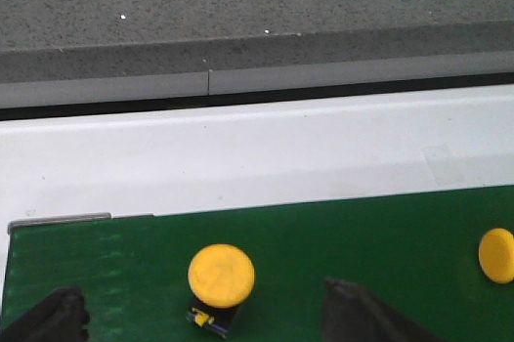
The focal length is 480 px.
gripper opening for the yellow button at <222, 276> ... 4.1 cm.
